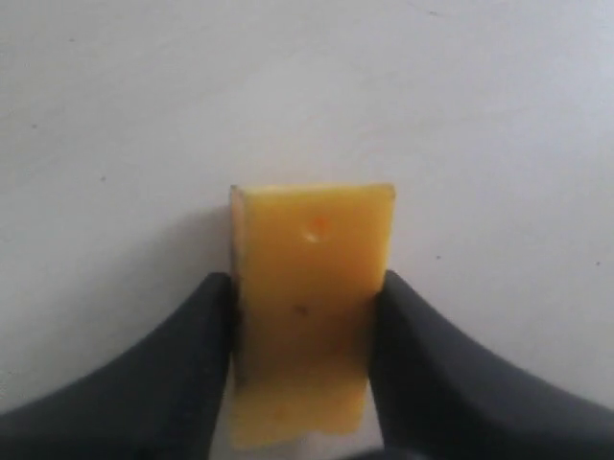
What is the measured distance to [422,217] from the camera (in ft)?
0.467

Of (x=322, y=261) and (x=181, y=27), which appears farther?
(x=181, y=27)

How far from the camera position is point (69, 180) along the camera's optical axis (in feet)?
0.436

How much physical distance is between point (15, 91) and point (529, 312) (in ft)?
0.529

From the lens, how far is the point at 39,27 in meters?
0.144

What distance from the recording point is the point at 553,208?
0.147m

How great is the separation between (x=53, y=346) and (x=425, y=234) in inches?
4.16

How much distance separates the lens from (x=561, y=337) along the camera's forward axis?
0.447 ft

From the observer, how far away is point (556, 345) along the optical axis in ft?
0.444

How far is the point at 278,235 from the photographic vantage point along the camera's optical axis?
4.00 inches

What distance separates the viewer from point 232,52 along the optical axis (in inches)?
5.85

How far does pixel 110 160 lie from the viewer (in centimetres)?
13.6

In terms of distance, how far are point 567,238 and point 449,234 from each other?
3.7cm

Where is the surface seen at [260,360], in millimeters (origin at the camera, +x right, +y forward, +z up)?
(-7, 78, -25)

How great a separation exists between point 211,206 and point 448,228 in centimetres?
7.1

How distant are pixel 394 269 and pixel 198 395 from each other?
8.3cm

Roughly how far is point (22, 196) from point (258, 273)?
2.94 inches

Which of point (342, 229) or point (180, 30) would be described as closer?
point (342, 229)

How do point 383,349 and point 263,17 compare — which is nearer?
point 383,349

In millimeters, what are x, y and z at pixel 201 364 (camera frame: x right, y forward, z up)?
(-18, 84, -28)

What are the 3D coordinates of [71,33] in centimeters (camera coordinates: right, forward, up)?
(-7.1, 14.4, 5.3)
